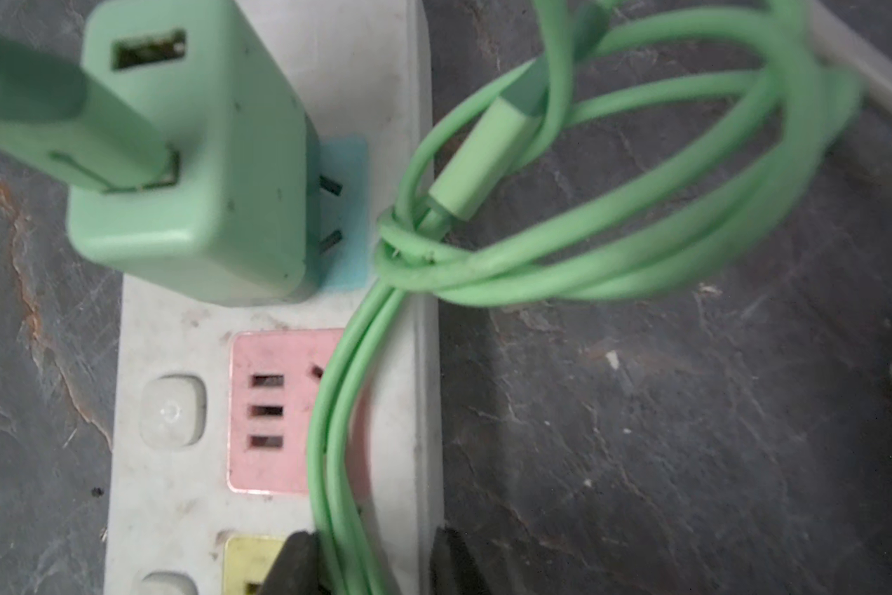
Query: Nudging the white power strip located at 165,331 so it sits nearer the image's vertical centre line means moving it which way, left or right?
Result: right
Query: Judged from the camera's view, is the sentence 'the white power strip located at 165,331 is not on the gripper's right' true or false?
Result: true
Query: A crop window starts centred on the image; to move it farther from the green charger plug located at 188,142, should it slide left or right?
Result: right
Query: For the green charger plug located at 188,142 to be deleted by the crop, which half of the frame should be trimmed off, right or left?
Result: left
